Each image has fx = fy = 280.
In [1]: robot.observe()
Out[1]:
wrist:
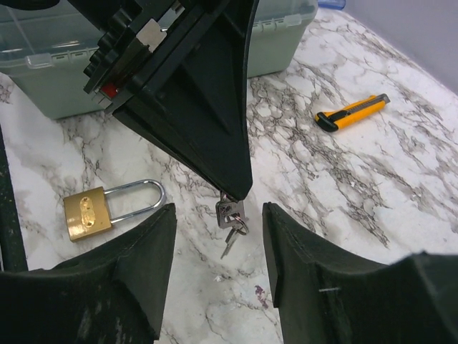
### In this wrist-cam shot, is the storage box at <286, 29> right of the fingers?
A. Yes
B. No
A

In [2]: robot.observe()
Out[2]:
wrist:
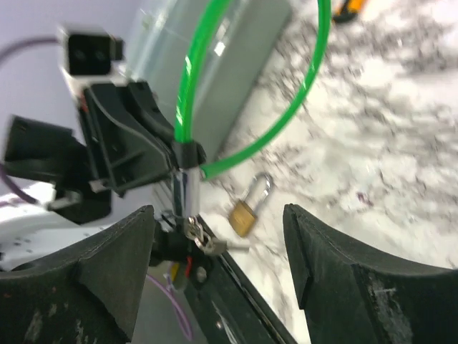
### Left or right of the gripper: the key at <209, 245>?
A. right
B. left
B

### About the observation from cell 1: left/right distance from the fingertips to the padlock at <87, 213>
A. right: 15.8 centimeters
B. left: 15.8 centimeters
B

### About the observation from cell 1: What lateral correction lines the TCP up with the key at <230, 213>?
Right: 0.6 centimeters.

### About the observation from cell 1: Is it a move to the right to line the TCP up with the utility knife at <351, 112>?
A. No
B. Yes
B

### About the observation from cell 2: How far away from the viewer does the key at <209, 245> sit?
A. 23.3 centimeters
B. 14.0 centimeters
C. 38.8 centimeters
A

